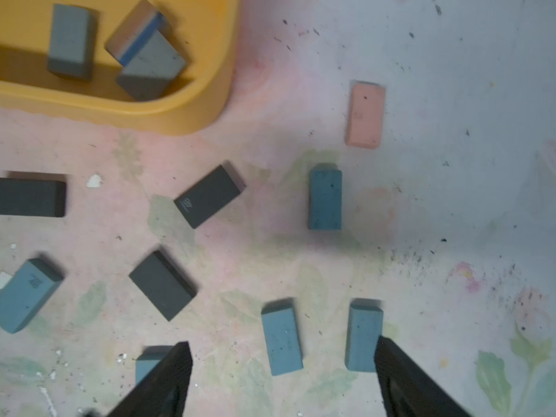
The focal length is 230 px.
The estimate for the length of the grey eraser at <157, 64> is 4.5 cm.
